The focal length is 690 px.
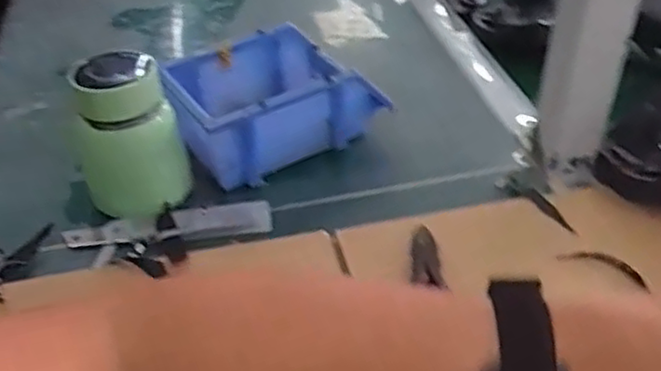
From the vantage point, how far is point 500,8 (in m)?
0.778

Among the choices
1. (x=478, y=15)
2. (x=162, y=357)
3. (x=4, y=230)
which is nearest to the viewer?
(x=162, y=357)

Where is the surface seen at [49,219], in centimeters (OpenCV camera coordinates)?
(-22.6, 2.8, 55.8)

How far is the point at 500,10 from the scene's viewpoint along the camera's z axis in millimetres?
776

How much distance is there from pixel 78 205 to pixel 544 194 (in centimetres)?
37.8

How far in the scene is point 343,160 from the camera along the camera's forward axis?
61.8 centimetres

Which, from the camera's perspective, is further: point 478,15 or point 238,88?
point 478,15

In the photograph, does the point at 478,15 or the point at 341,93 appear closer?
the point at 341,93

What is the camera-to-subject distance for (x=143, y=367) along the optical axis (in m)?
0.248

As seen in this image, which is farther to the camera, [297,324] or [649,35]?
[649,35]

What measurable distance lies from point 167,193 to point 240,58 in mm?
158

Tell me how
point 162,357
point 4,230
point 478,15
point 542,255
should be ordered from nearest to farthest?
point 162,357, point 542,255, point 4,230, point 478,15

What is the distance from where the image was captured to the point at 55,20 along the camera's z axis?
936 millimetres

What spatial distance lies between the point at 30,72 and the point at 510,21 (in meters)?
0.534

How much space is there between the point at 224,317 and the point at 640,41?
0.580 m

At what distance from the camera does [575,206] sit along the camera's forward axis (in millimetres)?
536

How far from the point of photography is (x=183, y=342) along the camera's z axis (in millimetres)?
253

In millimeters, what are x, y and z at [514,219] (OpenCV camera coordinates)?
(140, 26, 529)

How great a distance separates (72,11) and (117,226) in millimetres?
522

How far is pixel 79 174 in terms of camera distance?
0.619 meters

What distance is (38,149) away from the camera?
651mm

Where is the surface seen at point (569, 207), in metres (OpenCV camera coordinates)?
(0.184, 0.017, 0.535)

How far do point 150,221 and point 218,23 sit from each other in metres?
0.388
